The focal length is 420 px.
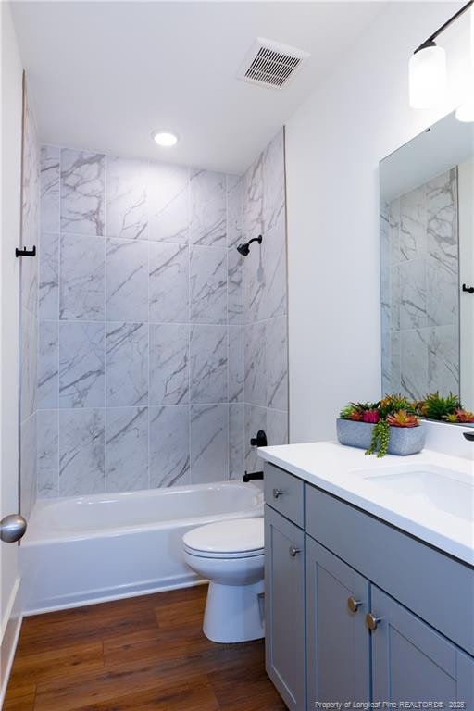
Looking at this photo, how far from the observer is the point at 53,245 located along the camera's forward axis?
9.05 ft

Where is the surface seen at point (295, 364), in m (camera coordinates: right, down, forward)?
(0.33, 0.05, 2.40)

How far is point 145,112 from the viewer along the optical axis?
2.38 metres

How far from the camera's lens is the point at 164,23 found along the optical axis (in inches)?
68.7

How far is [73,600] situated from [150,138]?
8.82 feet

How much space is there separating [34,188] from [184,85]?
1.07 meters

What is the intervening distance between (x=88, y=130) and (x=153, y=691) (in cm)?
286

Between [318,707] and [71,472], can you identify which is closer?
[318,707]

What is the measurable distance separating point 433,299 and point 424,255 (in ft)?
0.54

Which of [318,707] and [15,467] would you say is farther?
[15,467]

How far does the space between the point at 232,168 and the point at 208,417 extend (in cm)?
185

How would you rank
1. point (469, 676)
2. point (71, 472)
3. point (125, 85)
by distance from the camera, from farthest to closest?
point (71, 472), point (125, 85), point (469, 676)

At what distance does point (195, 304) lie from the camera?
310cm

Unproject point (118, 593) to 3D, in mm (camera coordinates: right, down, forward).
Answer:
(-620, 1253, 2217)

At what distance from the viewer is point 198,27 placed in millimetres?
1766

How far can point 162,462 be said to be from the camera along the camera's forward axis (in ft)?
9.79

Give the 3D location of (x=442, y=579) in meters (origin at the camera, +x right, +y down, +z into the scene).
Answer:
(0.37, 0.40, 0.76)

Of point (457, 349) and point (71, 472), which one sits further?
point (71, 472)

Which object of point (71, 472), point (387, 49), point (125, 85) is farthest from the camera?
point (71, 472)

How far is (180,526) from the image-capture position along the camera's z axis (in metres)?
2.33

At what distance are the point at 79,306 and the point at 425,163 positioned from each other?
2.19 metres

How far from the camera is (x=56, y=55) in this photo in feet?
6.35

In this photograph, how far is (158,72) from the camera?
2049mm
